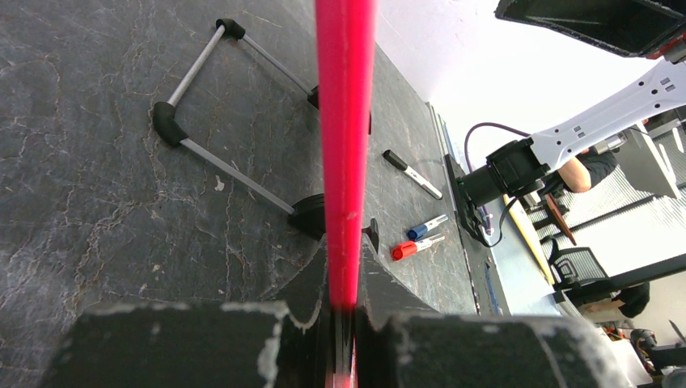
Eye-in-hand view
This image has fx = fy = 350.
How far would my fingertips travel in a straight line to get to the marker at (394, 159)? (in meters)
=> 0.31 metres
